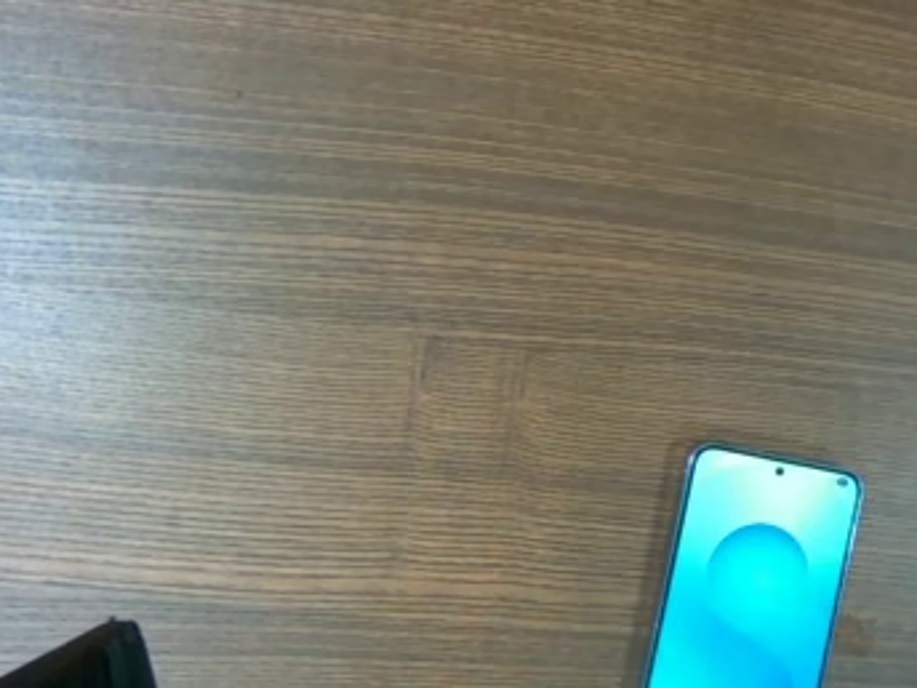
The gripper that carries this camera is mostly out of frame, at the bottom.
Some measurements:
- distance, fingertips to the phone at (771,510) (m): 0.245
